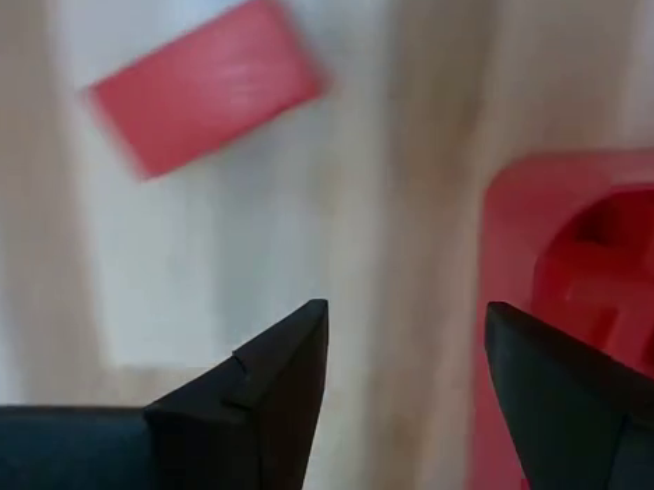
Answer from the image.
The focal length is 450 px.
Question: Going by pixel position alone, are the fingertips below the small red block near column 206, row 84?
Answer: Yes.

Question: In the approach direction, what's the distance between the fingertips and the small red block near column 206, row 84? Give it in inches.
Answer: 1.3in from the fingertips.

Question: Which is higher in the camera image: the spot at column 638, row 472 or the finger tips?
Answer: In the camera image, the finger tips appear higher than the spot at column 638, row 472.

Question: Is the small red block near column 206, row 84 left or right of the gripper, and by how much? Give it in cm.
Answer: Maybe 5.5cm to the left.

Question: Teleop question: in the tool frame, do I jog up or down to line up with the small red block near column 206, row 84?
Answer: The gripper should go up.

